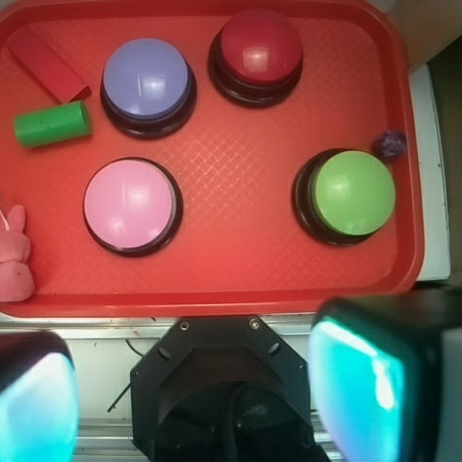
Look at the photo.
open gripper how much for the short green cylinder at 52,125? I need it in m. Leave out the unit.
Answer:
0.03
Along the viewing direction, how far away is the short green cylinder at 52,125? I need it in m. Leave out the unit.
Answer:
0.26
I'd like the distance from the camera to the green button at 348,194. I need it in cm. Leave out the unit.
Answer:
25
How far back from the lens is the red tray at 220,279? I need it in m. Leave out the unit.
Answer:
0.28
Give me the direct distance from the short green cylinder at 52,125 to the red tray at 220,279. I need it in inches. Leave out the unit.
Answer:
8
